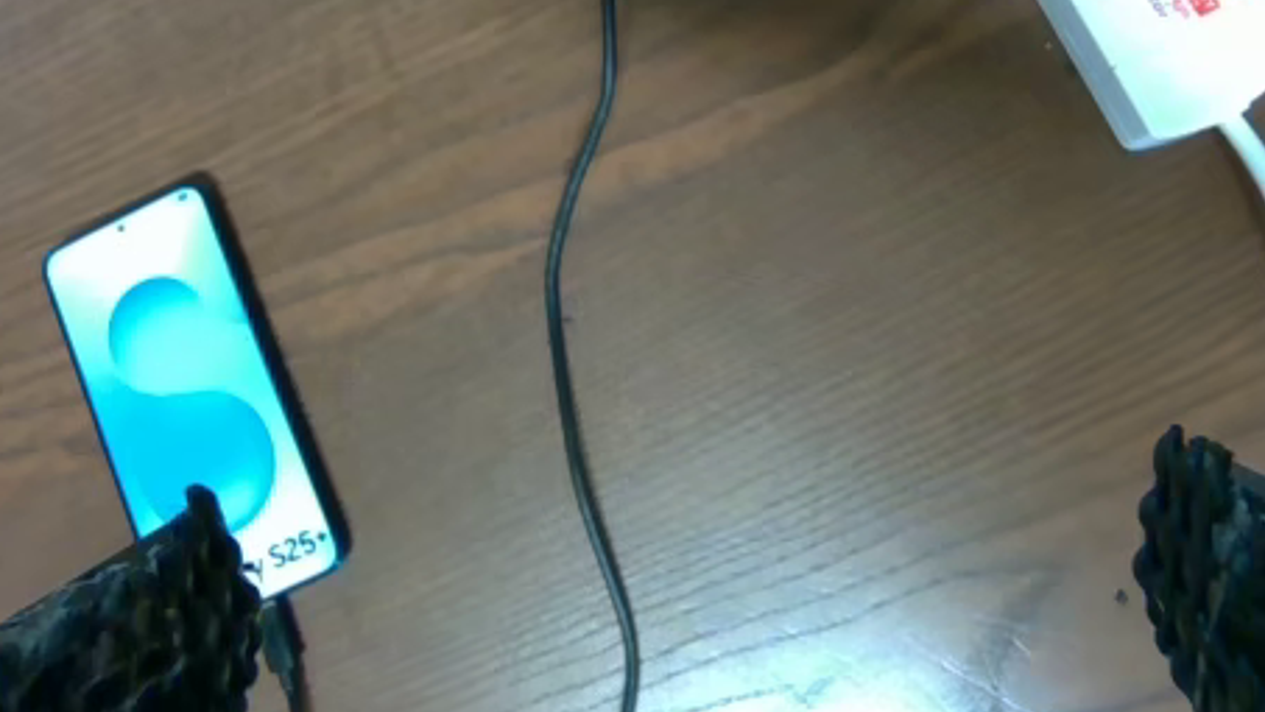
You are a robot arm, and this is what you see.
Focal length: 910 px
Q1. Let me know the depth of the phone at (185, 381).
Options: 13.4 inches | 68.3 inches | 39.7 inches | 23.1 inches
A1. 13.4 inches

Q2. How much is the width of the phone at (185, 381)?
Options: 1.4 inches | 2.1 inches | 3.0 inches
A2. 3.0 inches

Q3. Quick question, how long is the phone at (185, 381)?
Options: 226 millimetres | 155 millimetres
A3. 155 millimetres

